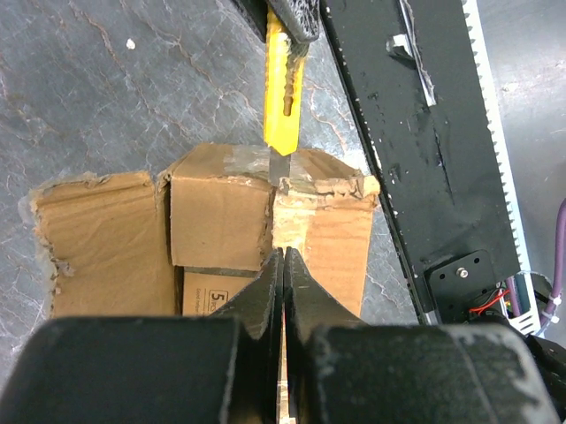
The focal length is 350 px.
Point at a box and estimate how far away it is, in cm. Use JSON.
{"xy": [120, 234], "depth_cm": 14.9}
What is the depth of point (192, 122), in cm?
29.2
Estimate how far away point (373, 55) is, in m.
0.30
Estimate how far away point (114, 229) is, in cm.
14.5
